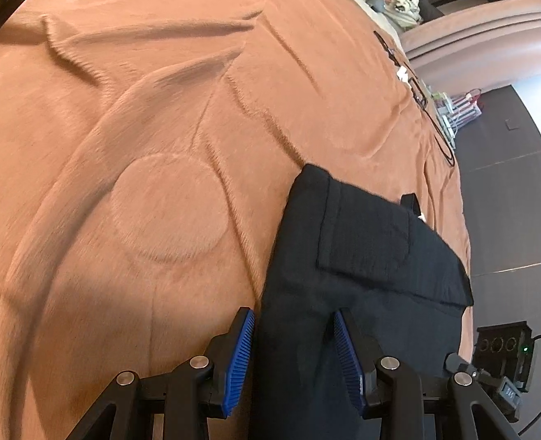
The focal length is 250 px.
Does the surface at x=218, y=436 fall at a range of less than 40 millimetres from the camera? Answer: No
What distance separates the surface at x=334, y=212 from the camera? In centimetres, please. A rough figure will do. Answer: 13 centimetres
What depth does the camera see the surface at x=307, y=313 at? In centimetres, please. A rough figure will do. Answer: 11 centimetres
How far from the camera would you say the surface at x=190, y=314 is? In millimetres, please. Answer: 85 millimetres
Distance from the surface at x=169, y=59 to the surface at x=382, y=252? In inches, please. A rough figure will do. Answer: 6 inches
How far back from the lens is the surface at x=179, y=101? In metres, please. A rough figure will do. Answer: 0.10 metres
